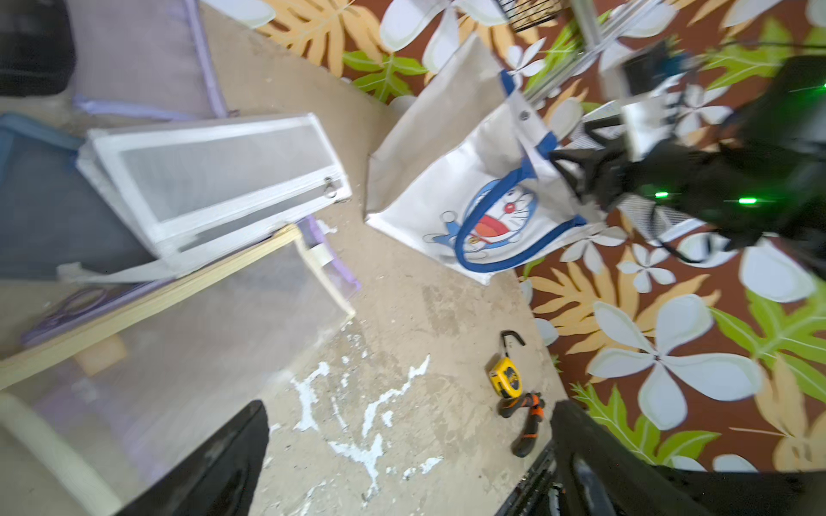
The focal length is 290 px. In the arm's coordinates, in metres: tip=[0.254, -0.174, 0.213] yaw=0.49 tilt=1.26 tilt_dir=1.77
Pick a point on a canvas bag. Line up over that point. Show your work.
Canvas bag: pixel (469, 196)
Going straight down, the gripper lands at: (224, 466)
Error right in the image ≈ 0.165 m
Error up in the image ≈ 0.290 m
Image right, in the arm's axes = (cos(yaw), sin(yaw)) = (cos(0.49), sin(0.49)) = (0.882, 0.471)
Image up, in the arm's axes = (-sin(yaw), cos(yaw)) = (-0.471, 0.882)
Move = error right * image right + error up * image up = 0.165 * (0.882, 0.471) + 0.290 * (-0.471, 0.882) = (0.009, 0.333) m
Goal = tip + move = (0.254, -0.174) + (0.009, 0.333) = (0.263, 0.159) m
Distance to move = sqrt(0.009^2 + 0.333^2) = 0.333 m
Lined up before the move (within 0.02 m)? 0.333 >= 0.02, so no
